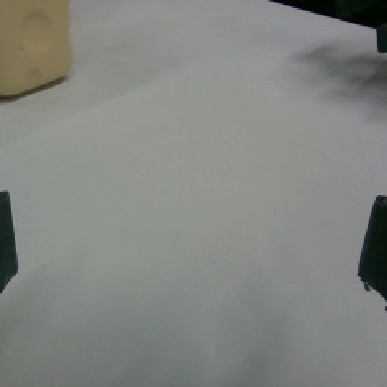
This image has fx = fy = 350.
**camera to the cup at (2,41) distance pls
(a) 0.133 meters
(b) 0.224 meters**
b

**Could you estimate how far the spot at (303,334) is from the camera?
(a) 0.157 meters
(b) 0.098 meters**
a

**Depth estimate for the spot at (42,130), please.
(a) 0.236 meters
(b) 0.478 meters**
a

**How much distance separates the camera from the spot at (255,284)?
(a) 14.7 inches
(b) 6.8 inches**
b

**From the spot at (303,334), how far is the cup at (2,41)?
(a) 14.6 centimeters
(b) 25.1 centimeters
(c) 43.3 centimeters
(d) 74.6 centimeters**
b

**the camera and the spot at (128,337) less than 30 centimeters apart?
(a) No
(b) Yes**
b

